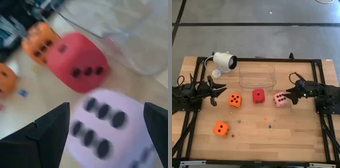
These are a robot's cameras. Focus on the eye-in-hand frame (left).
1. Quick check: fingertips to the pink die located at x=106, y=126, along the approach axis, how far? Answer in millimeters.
22 millimeters
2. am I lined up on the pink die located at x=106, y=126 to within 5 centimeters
Yes
